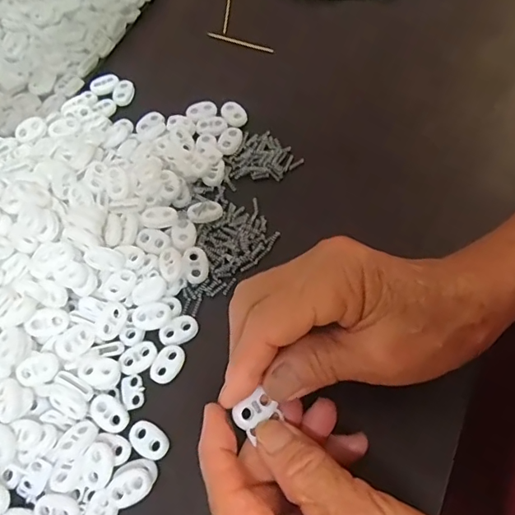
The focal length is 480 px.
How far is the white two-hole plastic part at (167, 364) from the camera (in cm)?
27.1
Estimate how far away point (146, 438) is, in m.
0.251
